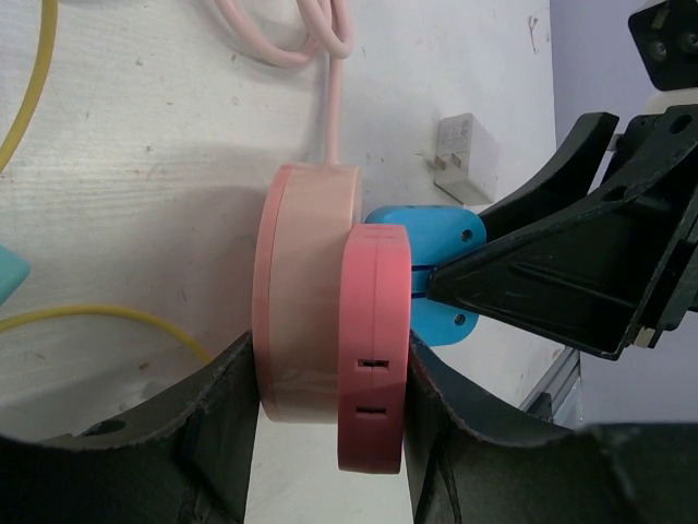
Query: distance the pink plug at x=373, y=349 and the blue plug at x=436, y=246
A: 190 millimeters B: 89 millimeters
Result: B
Query: What's the depth to the white adapter at x=467, y=158?
A: 168 millimeters B: 314 millimeters C: 587 millimeters
Result: B
Query: Quick one: how much further out is pixel x=624, y=255 than the pink plug at x=373, y=349?
A: 59 millimeters B: 86 millimeters
Result: A
Query: Camera distance of the socket at x=305, y=284?
A: 122 millimeters B: 238 millimeters C: 32 millimeters D: 62 millimeters
Result: A
